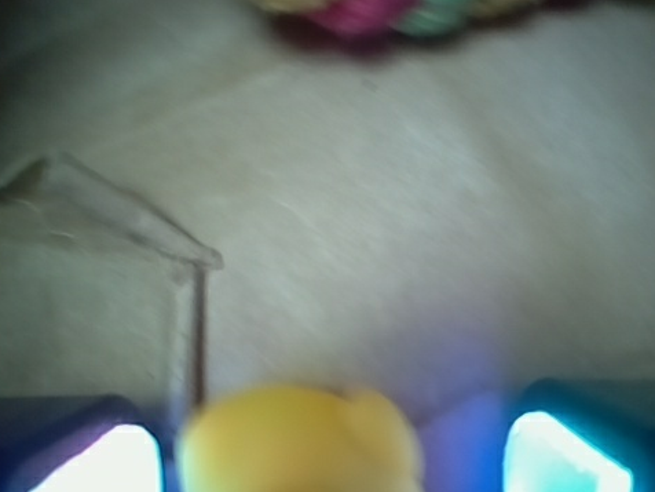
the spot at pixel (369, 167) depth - 87 mm
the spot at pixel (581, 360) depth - 82 mm
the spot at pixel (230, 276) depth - 86 mm
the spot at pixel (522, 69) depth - 86 mm
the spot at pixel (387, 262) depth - 85 mm
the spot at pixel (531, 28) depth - 86 mm
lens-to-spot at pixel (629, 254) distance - 82 mm
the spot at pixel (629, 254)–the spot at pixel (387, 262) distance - 44 mm
